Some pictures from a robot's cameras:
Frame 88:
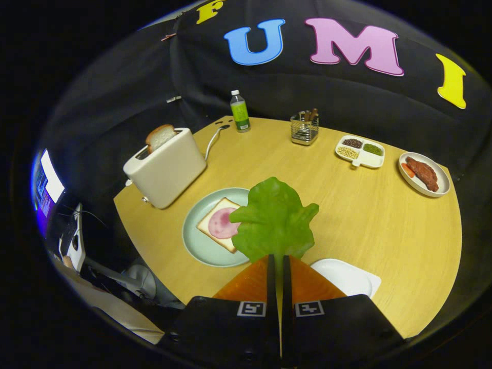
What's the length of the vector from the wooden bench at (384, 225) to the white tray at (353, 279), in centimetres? 15.2 cm
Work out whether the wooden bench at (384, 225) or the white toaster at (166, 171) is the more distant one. the white toaster
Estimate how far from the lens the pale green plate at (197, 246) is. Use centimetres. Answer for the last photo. 32.5 cm
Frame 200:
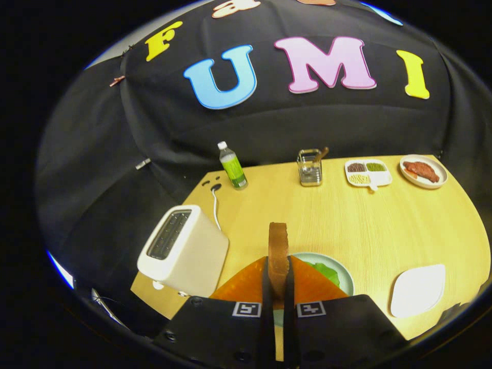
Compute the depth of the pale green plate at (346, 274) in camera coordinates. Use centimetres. 23.3 cm
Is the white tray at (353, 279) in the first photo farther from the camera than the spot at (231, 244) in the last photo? no
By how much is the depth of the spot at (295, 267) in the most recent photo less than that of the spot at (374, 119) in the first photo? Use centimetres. 34.4 cm
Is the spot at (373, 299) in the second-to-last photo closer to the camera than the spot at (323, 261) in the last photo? yes
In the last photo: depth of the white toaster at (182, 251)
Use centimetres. 27.2 cm
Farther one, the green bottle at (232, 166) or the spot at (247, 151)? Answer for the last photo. the spot at (247, 151)
